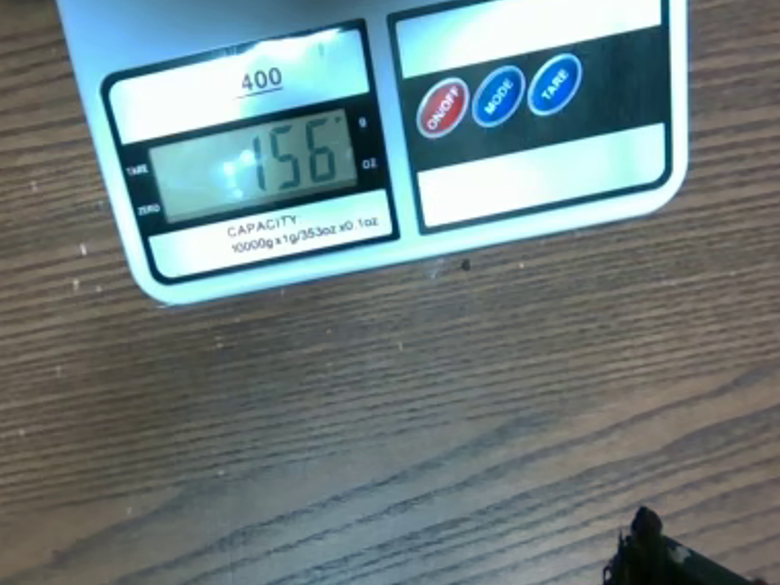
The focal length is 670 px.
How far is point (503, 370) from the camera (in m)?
0.203
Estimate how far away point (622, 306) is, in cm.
19.9
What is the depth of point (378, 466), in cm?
21.0
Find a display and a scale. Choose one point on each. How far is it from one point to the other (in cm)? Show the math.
Display: at (271, 163), depth ≈ 17.4 cm
Scale: at (368, 111), depth ≈ 17.0 cm
Difference across the image ≈ 2.8 cm
Depth difference = 17.4 - 17.0 = 0.4 cm
Straight-line distance = √(difference across the image² + depth difference²) = √(2.8² + 0.4²) = 2.8 cm
